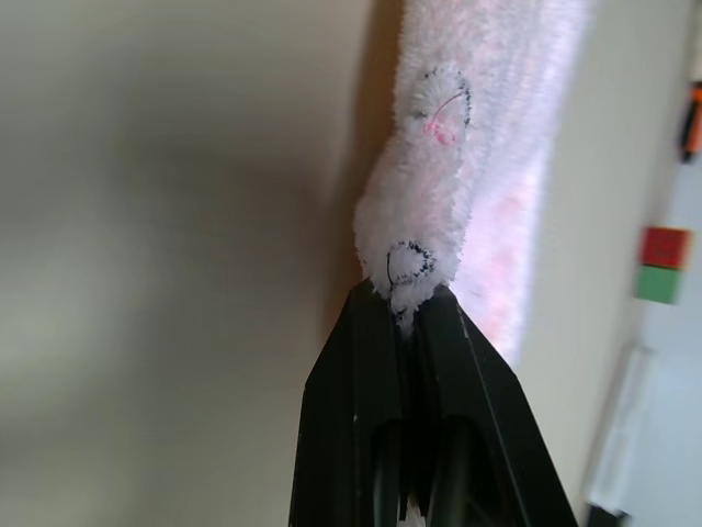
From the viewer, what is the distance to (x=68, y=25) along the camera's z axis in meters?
0.064

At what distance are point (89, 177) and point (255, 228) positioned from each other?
0.101 feet

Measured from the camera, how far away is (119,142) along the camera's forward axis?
7.2 cm

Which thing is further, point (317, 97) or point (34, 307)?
point (317, 97)

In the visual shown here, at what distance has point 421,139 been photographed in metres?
0.083

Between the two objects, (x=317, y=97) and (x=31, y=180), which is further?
(x=317, y=97)

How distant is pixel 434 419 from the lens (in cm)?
6.0

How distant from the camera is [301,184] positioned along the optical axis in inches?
3.66

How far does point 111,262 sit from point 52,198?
0.045ft

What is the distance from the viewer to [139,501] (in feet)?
0.278

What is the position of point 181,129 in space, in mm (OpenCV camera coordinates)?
(-30, -24, 78)

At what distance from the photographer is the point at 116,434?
3.15 inches

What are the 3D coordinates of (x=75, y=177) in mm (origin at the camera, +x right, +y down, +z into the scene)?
(-43, -13, 68)

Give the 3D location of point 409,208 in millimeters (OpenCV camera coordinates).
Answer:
(12, -10, 78)

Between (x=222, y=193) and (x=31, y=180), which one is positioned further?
(x=222, y=193)

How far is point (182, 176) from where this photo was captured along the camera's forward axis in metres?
0.079

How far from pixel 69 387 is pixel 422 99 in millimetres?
83

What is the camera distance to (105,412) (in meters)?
0.078

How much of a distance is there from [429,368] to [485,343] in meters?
0.011

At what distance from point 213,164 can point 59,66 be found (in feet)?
0.090

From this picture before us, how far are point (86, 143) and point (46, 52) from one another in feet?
0.044
